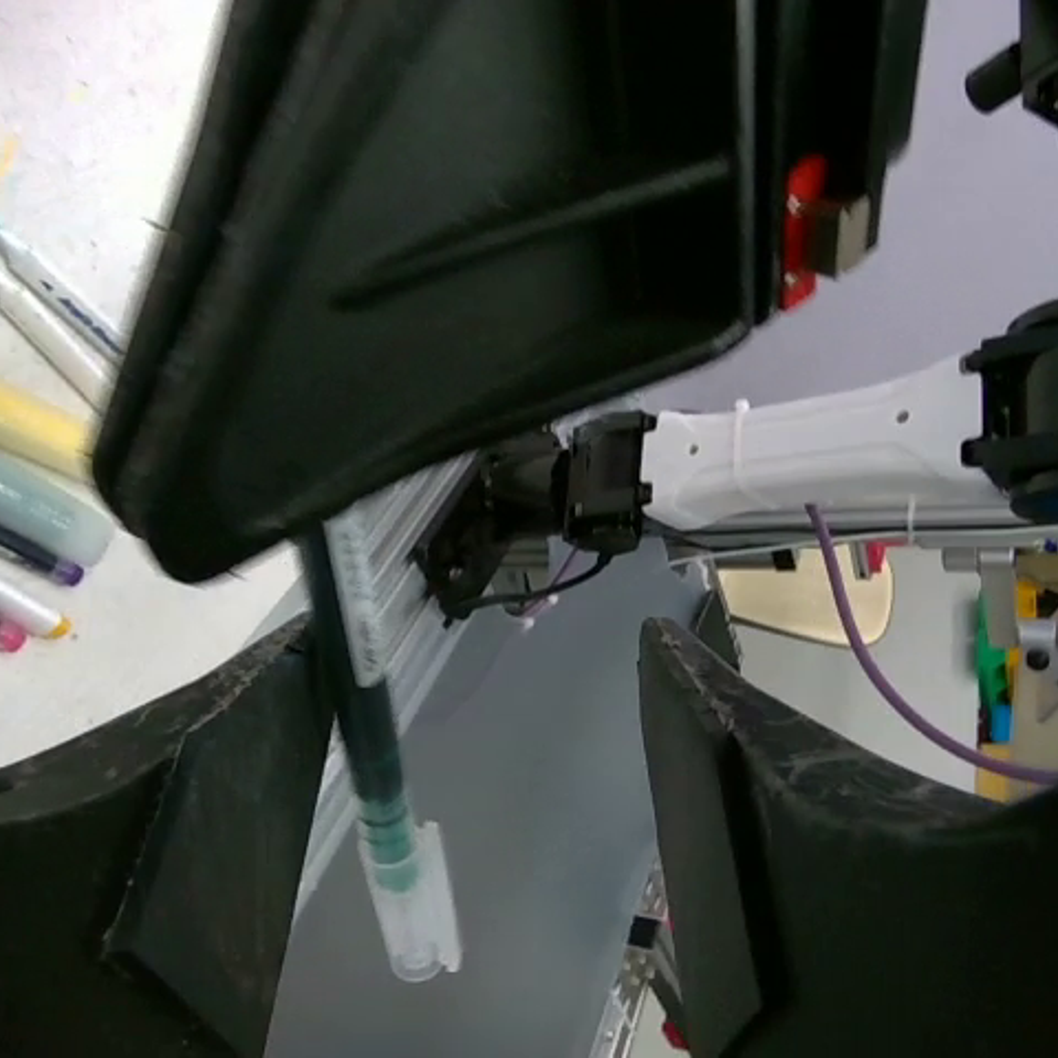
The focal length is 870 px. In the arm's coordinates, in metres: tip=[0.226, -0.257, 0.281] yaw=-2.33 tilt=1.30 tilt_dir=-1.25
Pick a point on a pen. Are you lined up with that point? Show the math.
Pen: at (364, 739)
Going straight down, the gripper lands: left of the image
Gap right in the image ≈ -0.022 m, ignoring height (the point only appears right of the landing spot because of the viewpoint)
Gap up in the image ≈ -0.016 m
Image right, in the arm's axes = (cos(yaw), sin(yaw)) = (cos(-2.33), sin(-2.33)) = (-0.688, -0.725)
Image up, in the arm's axes = (-sin(yaw), cos(yaw)) = (0.725, -0.688)
Move = gap right · image right + gap up · image up = -0.022 · (-0.688, -0.725) + (-0.016) · (0.725, -0.688) = (0.004, 0.027) m
New position = tip + move = (0.226, -0.257) + (0.004, 0.027) = (0.230, -0.230) m
Distance to move = √(0.004² + 0.027²) = 0.027 m
Lined up (within 0.02 m)? 0.027 ≥ 0.02, so no
